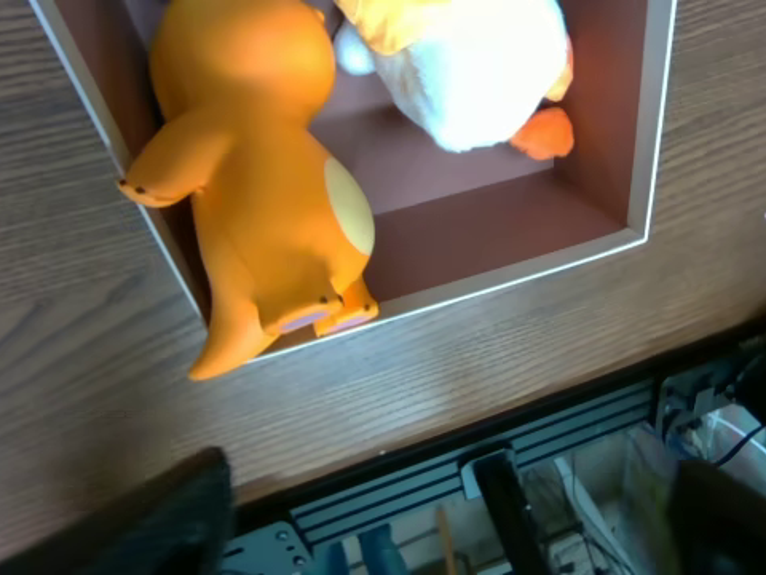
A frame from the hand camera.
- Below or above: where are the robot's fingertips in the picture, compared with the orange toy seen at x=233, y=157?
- below
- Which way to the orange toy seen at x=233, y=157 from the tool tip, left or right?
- left
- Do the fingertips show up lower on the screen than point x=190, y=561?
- no
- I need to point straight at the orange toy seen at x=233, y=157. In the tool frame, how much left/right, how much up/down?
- left by 70 millimeters and up by 37 millimeters
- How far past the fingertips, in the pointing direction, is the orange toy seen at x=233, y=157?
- approximately 96 millimeters
